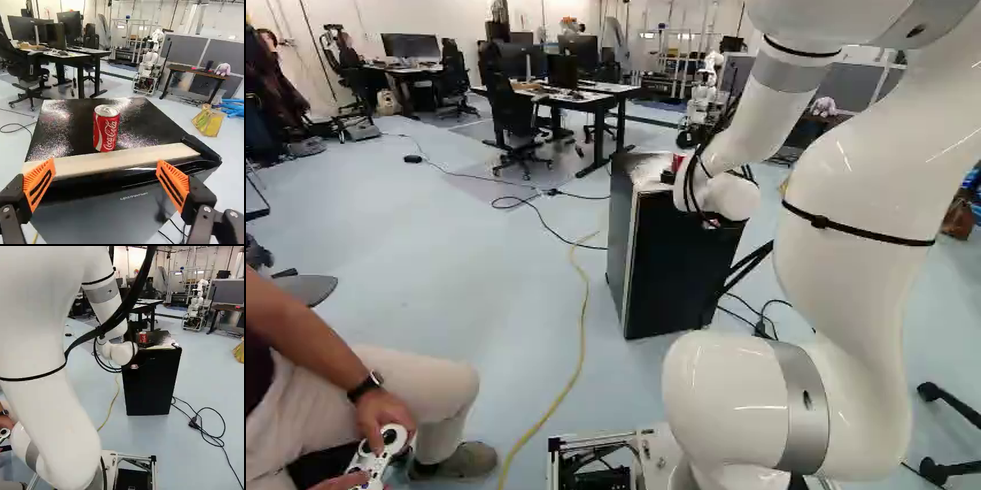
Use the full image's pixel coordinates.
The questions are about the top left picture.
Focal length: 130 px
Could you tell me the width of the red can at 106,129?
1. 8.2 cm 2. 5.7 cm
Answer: 2. 5.7 cm
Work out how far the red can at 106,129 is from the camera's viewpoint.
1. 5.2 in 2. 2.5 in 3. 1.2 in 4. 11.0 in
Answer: 4. 11.0 in
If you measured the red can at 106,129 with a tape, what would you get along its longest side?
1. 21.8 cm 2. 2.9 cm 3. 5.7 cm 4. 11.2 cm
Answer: 4. 11.2 cm
